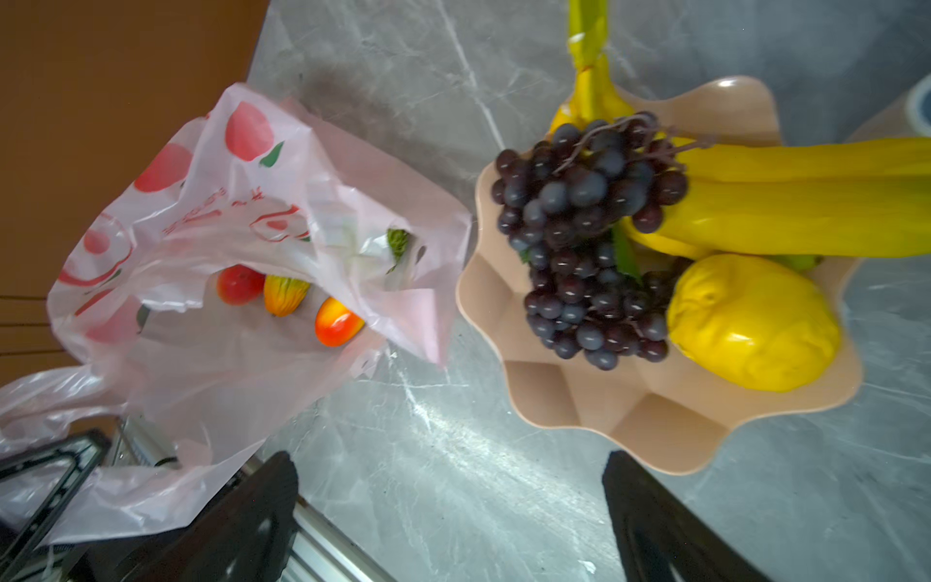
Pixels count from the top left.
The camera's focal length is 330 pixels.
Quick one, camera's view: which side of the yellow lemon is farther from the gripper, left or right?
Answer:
right
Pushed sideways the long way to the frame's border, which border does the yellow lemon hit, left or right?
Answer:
left
